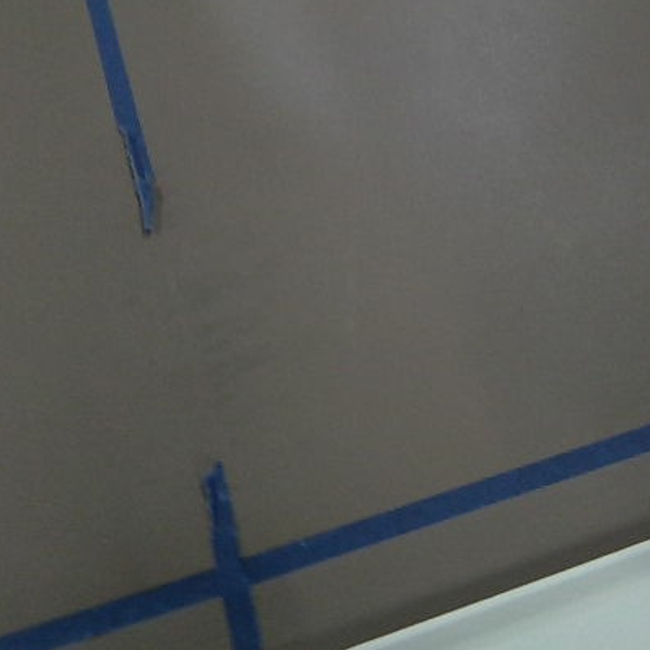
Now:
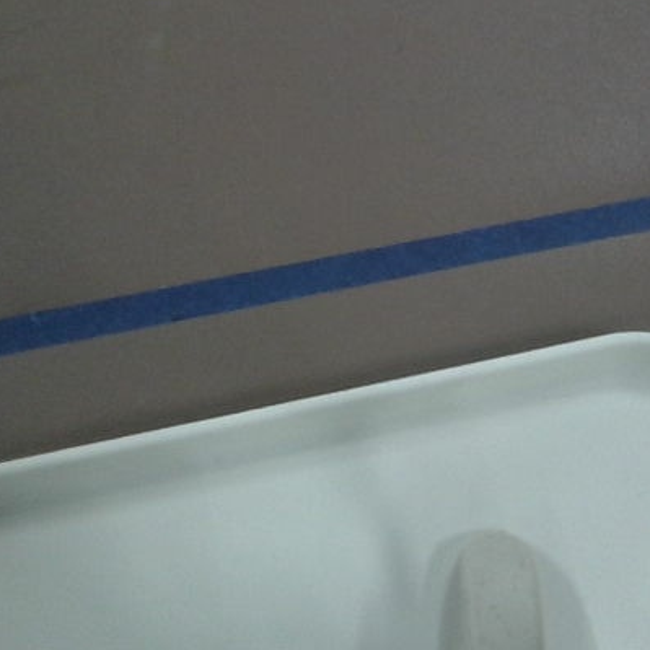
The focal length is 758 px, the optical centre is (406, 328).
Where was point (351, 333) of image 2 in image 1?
[527, 528]
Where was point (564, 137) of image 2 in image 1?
[648, 366]
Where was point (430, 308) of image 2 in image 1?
[579, 503]
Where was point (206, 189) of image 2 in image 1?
[407, 432]
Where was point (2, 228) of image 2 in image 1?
[268, 478]
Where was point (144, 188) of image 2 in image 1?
[363, 436]
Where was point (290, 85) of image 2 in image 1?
[452, 347]
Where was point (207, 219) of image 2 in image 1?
[412, 454]
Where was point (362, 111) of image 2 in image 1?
[506, 361]
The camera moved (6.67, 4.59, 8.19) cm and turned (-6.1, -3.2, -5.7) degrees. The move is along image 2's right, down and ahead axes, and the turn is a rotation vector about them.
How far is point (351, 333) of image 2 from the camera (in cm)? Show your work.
Match in image 1: (527, 528)
Lens distortion: small
With the camera's turn undone = (527, 528) rotated by (6.1, 3.2, 5.7) degrees = (551, 458)
Disparity in x = 551 − 351 = 200 px
Pixels from centre = 551 − 406 = 145 px
Depth = (focal length × move right − pixels from centre × move ahead) / disparity = (758 × 6.67 − 145 × 8.19) / 200 = (5055.86 − 1187.55) / 200 = 3868.31 / 200 = 19.3 cm
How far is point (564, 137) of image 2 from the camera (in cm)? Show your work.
Match in image 1: (648, 366)
Lens distortion: small
With the camera's turn undone = (648, 366) rotated by (6.1, 3.2, 5.7) degrees = (694, 312)
Disparity in y = 312 − 137 = 175 px
Pixels from centre = 312 − 328 = -16 px
Depth = (focal length × move down − pixels from centre × move ahead) / disparity = (758 × 4.59 − (-16) × 8.19) / 175 = (3479.22 − (-131.04)) / 175 = 3610.26 / 175 = 20.6 cm
